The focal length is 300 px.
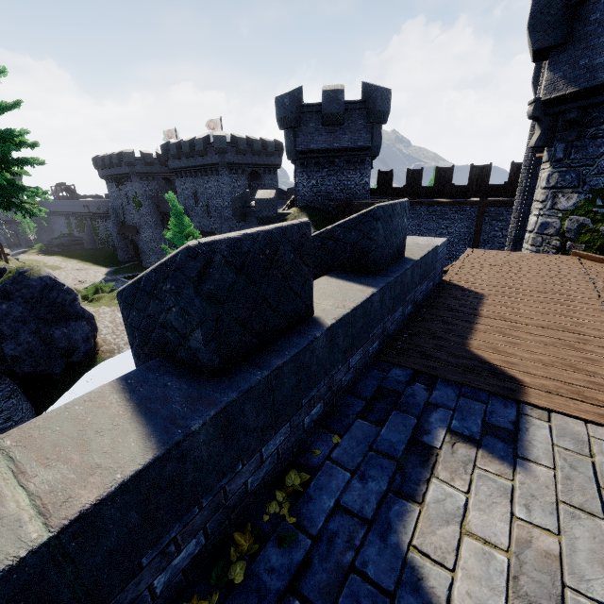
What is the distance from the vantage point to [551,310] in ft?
17.9

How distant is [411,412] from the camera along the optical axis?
3258mm

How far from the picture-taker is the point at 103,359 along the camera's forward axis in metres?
20.3

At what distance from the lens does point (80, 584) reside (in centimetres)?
136

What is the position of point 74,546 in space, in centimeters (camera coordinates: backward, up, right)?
(-130, -106, -98)

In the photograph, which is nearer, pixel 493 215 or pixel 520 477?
pixel 520 477

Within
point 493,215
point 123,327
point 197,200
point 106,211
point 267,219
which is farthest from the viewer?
point 106,211

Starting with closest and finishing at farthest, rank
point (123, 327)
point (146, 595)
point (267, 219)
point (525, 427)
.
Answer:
point (146, 595), point (525, 427), point (267, 219), point (123, 327)

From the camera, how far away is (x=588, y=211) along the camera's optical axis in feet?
29.3

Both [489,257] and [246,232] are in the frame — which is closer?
[246,232]

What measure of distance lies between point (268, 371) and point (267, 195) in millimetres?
20188

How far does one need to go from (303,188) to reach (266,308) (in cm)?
1993

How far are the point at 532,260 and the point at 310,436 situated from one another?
8.91 meters

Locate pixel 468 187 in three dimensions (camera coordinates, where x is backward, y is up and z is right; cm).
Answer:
(-1903, 723, 1050)

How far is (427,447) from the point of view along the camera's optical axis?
285cm

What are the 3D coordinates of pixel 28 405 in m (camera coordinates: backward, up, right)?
(-17.34, -5.93, -15.69)

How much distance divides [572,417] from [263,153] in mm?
41619

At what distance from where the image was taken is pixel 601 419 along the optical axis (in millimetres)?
3010

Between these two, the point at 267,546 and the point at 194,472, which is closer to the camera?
the point at 194,472

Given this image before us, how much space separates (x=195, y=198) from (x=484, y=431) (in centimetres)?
4171

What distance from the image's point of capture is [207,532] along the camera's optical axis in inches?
78.9

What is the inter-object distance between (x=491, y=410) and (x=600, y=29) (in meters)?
10.9

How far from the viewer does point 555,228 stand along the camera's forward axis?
32.6ft
